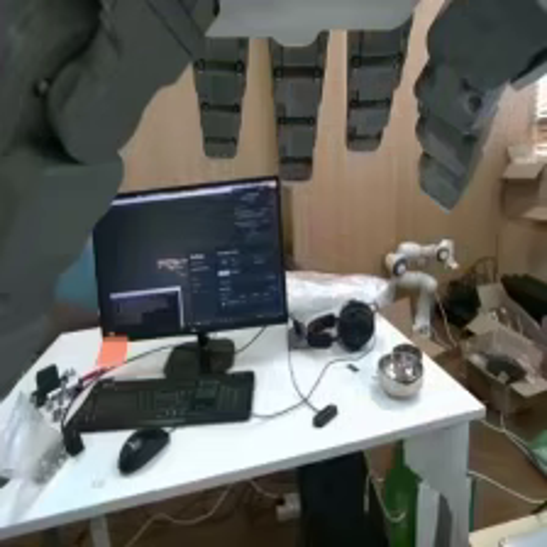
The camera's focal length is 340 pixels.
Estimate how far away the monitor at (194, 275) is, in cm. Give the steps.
Real size ≈ 51.9 cm
Opposite edges: (98, 281), (281, 271)
Apparent size = √((281 - 98)² + (281 - 271)²) = 183 px
Depth = focal length × real size / apparent size = 340 × 51.9 / 183 = 96.4 cm
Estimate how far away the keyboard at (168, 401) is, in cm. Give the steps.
Real size ≈ 43.4 cm
Opposite edges: (80, 406), (253, 397)
Apparent size = √((253 - 80)² + (406 - 397)²) = 173 px
Depth = focal length × real size / apparent size = 340 × 43.4 / 173 = 85.3 cm
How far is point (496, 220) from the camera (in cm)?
299.8
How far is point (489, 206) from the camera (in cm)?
296.4
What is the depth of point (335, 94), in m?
2.51
